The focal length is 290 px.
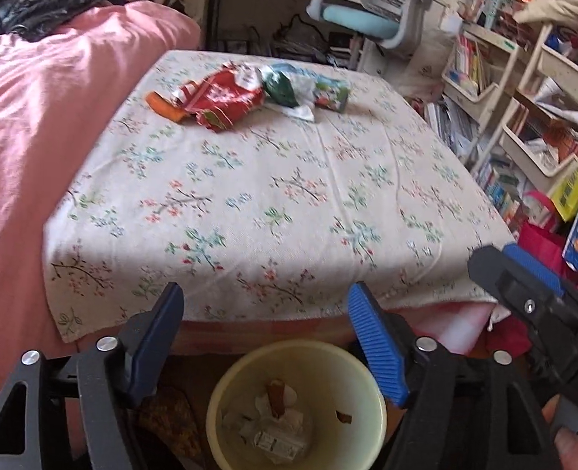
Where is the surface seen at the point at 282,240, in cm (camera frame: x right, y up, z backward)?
(-0.5, -0.4, -21.8)

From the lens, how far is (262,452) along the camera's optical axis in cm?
38.3

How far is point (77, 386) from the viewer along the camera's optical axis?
57mm

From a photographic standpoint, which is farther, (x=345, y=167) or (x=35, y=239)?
(x=345, y=167)

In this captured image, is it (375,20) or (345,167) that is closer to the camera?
(345,167)

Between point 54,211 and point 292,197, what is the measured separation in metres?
0.213

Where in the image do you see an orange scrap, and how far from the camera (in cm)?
[164,105], 29.1 cm

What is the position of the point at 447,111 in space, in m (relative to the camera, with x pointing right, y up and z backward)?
(0.660, 0.481, -0.960)

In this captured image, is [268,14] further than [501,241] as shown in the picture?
Yes

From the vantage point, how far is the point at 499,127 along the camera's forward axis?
702 mm

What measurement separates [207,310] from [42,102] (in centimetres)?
28.7

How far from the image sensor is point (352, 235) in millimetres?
237

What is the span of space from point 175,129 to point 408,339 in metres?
0.304

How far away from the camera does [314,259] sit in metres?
0.215

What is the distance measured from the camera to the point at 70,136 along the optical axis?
22.3 cm

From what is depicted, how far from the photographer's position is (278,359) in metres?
0.371

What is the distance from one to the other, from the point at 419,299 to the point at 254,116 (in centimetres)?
29.3

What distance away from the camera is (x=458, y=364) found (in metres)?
0.073

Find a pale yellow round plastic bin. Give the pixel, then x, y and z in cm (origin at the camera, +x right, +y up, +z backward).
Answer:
(297, 422), at (2.3, -35.0, -45.2)
